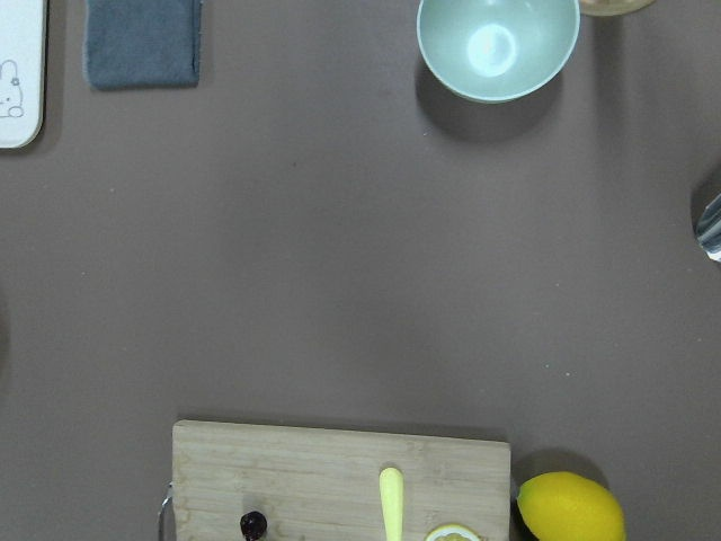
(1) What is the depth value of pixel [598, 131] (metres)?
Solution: approximately 0.48 metres
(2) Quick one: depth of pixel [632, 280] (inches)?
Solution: approximately 19 inches
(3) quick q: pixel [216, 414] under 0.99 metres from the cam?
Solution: yes
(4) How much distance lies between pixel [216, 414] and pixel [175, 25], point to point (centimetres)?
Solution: approximately 40 centimetres
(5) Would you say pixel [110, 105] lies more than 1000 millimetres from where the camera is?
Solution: no
